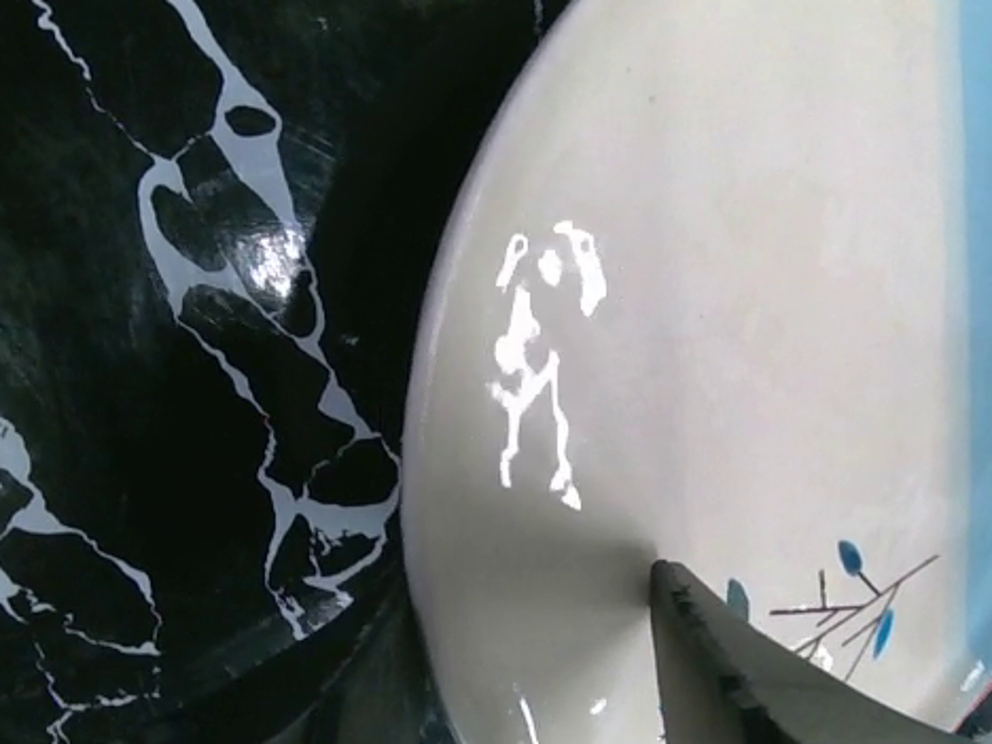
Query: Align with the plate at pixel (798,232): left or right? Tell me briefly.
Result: To center on the plate at pixel (798,232), the arm must translate right.
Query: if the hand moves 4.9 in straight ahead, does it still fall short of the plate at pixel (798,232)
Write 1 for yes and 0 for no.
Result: 0
